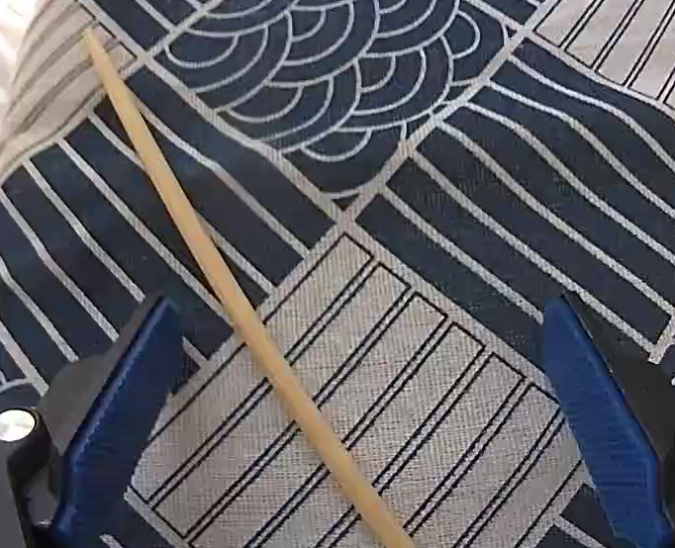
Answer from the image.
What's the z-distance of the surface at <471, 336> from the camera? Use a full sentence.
The camera depth at the surface at <471, 336> is 125mm.
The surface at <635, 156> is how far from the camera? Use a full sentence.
Looking through the camera, the surface at <635, 156> is about 136mm away.
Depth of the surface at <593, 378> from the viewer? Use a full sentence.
From where the picture was taken, the surface at <593, 378> is about 94mm away.
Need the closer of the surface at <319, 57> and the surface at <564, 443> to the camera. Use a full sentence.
When the surface at <319, 57> and the surface at <564, 443> are compared by distance to the camera, the closer is the surface at <564, 443>.
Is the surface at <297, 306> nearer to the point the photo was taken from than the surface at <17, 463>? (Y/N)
N
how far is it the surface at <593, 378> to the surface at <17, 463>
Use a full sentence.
Going straight from the surface at <593, 378> to the surface at <17, 463> covers 87mm.
